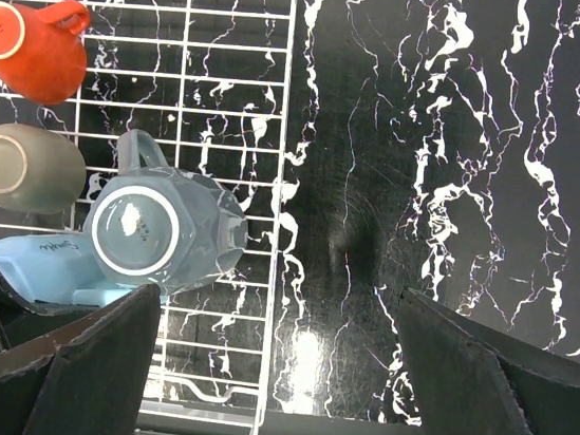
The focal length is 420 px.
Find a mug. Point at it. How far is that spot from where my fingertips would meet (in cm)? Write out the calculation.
Where the fingertips would meet: at (274, 299), depth ≈ 14.9 cm
Mug: at (30, 45), depth ≈ 27.6 cm
Ahead = object depth - fingertip depth = 27.6 - 14.9 = 12.7 cm
Right of the fingertips ≈ -16.7 cm
Down from the fingertips ≈ -15.4 cm
Straight-line distance = √(ahead² + right² + down²) = √(12.7² + (-16.7)² + (-15.4)²) = 26.0 cm
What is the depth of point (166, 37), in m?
0.37
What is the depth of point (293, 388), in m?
0.37
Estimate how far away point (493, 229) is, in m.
0.35
